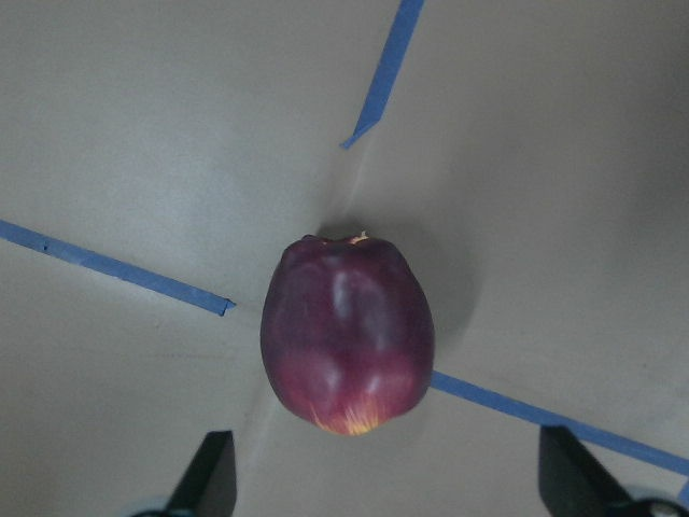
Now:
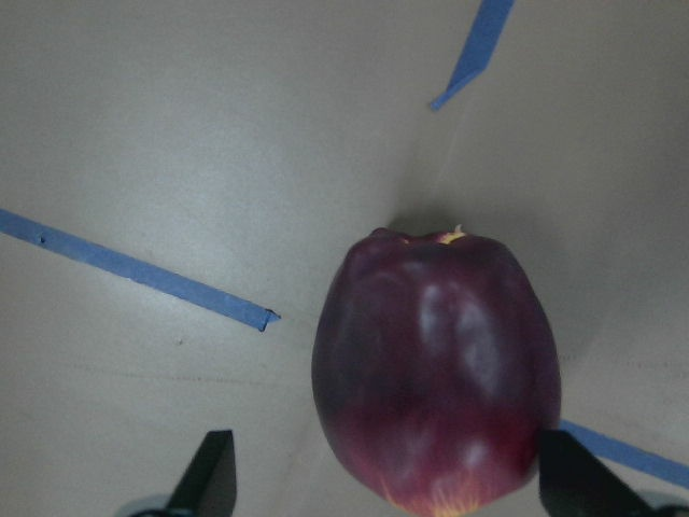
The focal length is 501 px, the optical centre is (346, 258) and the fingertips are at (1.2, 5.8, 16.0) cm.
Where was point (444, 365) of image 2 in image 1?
[351, 325]
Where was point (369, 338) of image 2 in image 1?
[299, 309]
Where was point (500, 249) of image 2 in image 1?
[389, 247]
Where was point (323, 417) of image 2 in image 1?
[269, 372]
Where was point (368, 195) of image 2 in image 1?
[300, 210]
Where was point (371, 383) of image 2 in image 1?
[302, 342]
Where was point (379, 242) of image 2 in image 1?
[306, 244]
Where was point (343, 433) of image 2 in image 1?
[284, 379]
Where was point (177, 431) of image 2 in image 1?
[155, 398]
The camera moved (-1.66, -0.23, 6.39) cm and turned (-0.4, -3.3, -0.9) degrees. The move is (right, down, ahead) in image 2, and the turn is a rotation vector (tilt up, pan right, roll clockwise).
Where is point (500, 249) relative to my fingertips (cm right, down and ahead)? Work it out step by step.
Same point in image 1: (389, 247)
Lens distortion: small
Without the rotation = (389, 247) rotated by (0.4, 3.3, 0.9) degrees = (418, 244)
Disparity in x = 418 - 500 = -82 px
Pixels from centre = 418 - 346 = 72 px
Depth = (focal length × move right - pixels from centre × move ahead) / disparity = (501 × (-1.66) - 72 × 6.39) / (-82) = (-831.66 - 460.08) / (-82) = -1291.74 / (-82) = 15.8 cm
Right of the camera = (x - centre x) × depth / focal length = (500 - 346) × 15.8 / 501 = 4.9 cm
Down from the camera = (y - centre y) × depth / focal length = (249 - 258) × 15.8 / 501 = -0.3 cm
From the fingertips = (right, down, depth) - fingertips = (4.9, -0.3, 15.8) - (1.2, 5.8, 16.0) = (3.7, -6.1, -0.2) cm
Between the fingers? no
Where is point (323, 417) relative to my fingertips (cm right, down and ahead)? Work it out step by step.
Same point in image 1: (269, 372)
Lens distortion: small
Without the rotation = (269, 372) rotated by (0.4, 3.3, 0.9) degrees = (297, 367)
Disparity in y = 367 - 417 = -50 px
Pixels from centre = 367 - 258 = 109 px
Depth = (focal length × move down - pixels from centre × move ahead) / disparity = (501 × (-0.23) - 109 × 6.39) / (-50) = (-115.23 - 696.51) / (-50) = -811.74 / (-50) = 16.2 cm
Right of the camera = (x - centre x) × depth / focal length = (323 - 346) × 16.2 / 501 = -0.7 cm
Down from the camera = (y - centre y) × depth / focal length = (417 - 258) × 16.2 / 501 = 5.1 cm
From the fingertips = (right, down, depth) - fingertips = (-0.7, 5.1, 16.2) - (1.2, 5.8, 16.0) = (-1.9, -0.7, 0.2) cm
Between the fingers? yes
